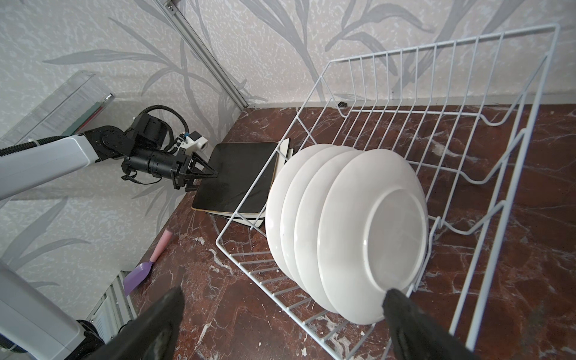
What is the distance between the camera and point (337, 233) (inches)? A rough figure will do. 8
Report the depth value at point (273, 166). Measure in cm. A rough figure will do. 50
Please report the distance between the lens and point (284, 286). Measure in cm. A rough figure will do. 38
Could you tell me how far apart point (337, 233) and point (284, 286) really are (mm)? 233
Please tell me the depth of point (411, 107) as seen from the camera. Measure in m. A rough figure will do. 0.43
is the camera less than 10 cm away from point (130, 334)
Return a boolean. True
